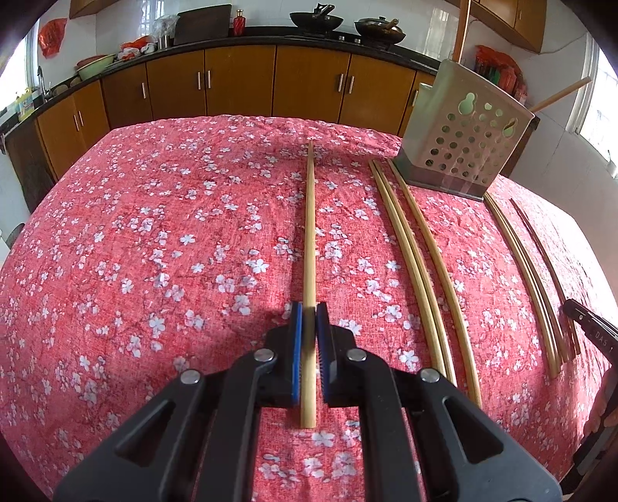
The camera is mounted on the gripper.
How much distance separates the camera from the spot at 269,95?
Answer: approximately 105.6 cm
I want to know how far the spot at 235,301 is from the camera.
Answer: approximately 12.9 cm
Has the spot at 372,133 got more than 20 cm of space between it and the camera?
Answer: yes
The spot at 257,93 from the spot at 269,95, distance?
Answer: approximately 6.6 cm
